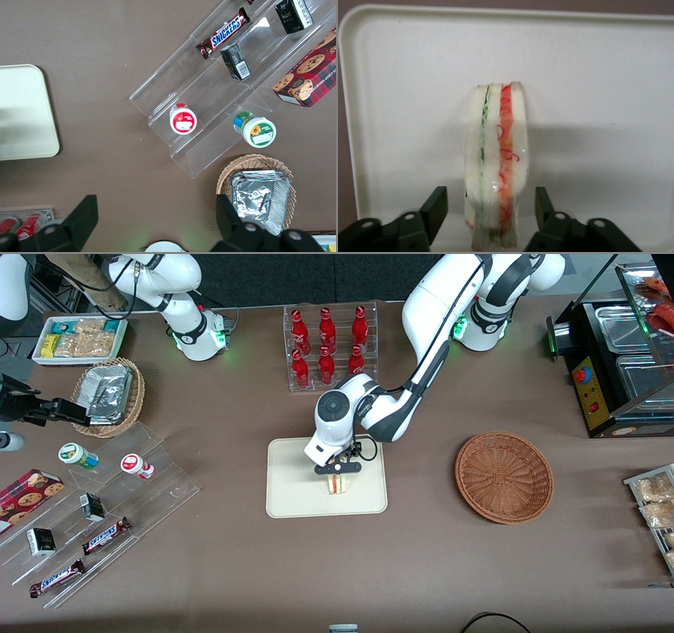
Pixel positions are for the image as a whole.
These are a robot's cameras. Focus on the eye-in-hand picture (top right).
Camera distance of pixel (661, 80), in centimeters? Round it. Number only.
22
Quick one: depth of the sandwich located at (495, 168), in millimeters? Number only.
150
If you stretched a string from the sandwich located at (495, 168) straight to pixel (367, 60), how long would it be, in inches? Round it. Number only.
7
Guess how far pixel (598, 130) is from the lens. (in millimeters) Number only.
223
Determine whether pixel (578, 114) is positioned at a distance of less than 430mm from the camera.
Yes.
